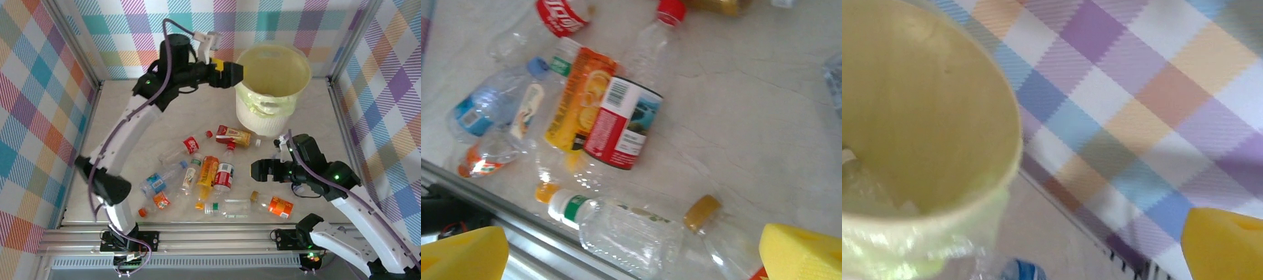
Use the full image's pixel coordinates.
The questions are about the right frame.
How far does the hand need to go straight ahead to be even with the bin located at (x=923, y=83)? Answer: 33.9 cm.
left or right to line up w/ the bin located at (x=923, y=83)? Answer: Left.
